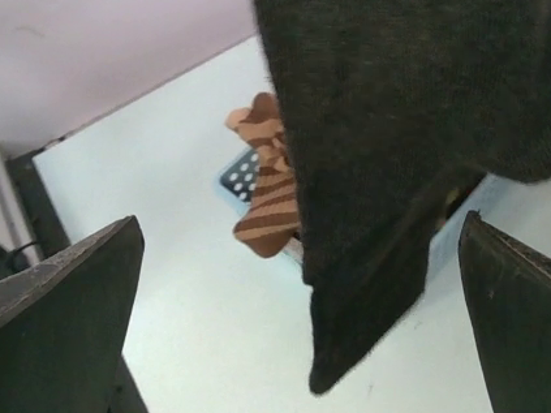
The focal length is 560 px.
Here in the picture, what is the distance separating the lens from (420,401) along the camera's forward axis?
46.7 centimetres

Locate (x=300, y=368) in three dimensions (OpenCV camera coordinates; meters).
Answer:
(0.023, 0.142, 0.505)

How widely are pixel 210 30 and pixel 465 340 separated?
58.1 cm

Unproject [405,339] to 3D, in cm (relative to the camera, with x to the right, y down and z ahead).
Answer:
(11.6, 11.7, 49.9)

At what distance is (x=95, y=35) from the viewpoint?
751mm

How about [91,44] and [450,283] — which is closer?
[450,283]

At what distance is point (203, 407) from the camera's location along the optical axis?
0.505 metres

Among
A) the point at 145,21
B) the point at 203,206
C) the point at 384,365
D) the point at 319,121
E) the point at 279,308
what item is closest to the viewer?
the point at 319,121

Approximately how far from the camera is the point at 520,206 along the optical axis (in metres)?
0.551

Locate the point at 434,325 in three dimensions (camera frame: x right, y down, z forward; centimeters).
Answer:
(14.2, 10.5, 50.1)

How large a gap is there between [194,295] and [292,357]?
0.122 metres

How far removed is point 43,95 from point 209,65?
22.8cm

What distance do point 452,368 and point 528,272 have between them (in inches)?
15.97

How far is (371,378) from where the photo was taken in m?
0.486

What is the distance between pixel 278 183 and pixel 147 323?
0.199m

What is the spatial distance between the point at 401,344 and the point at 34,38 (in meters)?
0.575

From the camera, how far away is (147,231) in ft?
2.073

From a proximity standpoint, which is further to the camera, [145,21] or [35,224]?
[145,21]

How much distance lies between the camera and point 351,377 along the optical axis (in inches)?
19.31

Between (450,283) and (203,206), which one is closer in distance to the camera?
(450,283)

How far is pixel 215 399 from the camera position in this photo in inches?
19.95

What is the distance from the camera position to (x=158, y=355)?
0.543m

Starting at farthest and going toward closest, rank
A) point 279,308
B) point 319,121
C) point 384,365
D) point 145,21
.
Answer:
point 145,21
point 279,308
point 384,365
point 319,121
